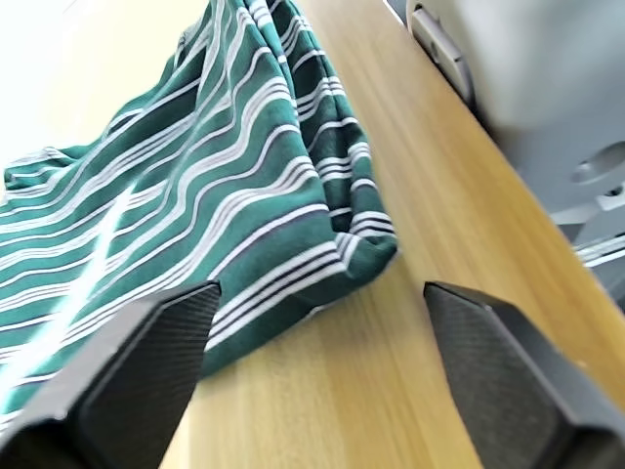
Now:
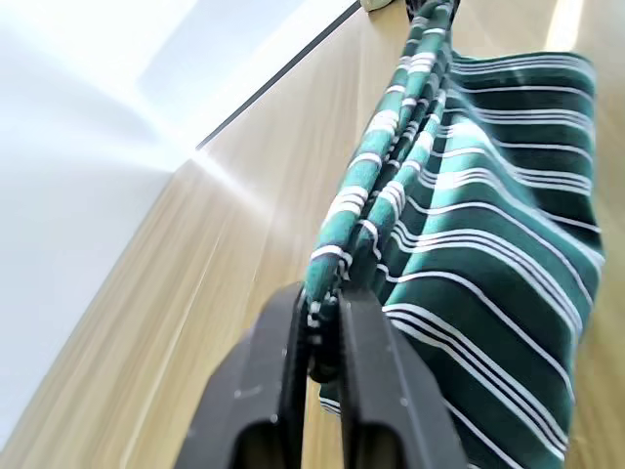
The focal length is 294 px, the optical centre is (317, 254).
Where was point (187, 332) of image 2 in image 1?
out of view
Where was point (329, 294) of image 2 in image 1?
moved
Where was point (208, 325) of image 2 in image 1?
out of view
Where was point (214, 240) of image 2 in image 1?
out of view
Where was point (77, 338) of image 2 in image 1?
out of view
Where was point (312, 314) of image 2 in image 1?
moved
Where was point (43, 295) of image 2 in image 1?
out of view
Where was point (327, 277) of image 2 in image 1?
moved
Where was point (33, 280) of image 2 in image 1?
out of view
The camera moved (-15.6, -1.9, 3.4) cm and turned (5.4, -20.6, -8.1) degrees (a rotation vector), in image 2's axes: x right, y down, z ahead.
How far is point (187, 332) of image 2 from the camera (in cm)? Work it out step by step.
In image 1: out of view, so can't triangulate
Depth by eye: about 33.9 cm
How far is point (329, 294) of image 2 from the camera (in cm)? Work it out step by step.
In image 1: it moved, so can't triangulate
Depth by eye: about 8.4 cm
